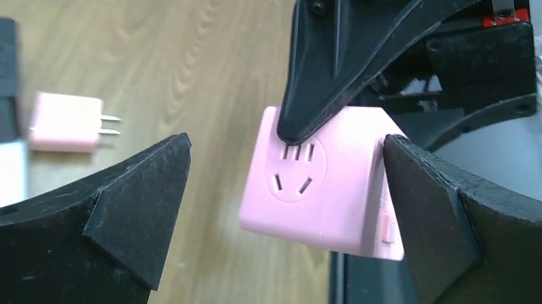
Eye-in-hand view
* **the black cube adapter at pixel (x=9, y=37) sideways correction:** Left 17.0 centimetres
* **left or right from the fingertips to the pink plug at pixel (x=318, y=192):** Right
* **fingertip advance needed to reach the black cube adapter at pixel (x=9, y=37):** 8.6 centimetres
